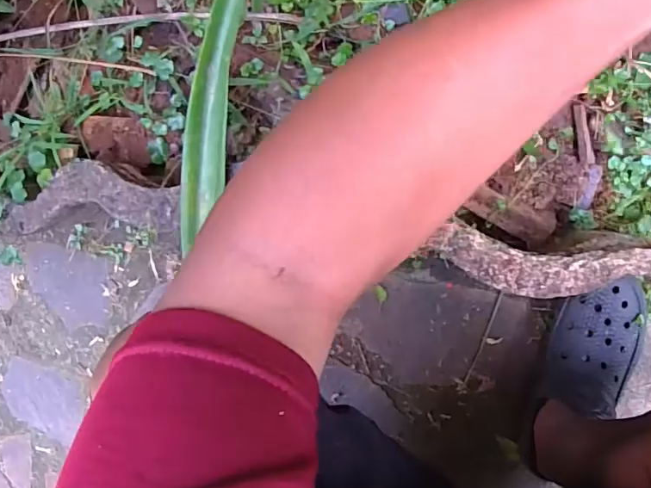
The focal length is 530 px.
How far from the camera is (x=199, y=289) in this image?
0.184 metres

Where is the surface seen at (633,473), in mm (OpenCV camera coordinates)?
(184, 140, 261)

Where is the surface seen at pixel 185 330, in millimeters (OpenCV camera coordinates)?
(-49, 26, 174)

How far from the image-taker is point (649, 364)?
53.4cm

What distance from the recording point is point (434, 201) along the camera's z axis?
0.212 meters

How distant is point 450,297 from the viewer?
0.589 meters

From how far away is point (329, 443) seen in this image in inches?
14.11

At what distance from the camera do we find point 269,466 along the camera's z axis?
157mm

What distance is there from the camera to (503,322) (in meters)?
0.578

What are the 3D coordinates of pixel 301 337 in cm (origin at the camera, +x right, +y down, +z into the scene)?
(-0.9, 3.4, 19.4)

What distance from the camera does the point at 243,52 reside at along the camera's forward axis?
1.312 ft

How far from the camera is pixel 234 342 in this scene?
0.568 ft

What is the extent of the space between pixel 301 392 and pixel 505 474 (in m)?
0.552
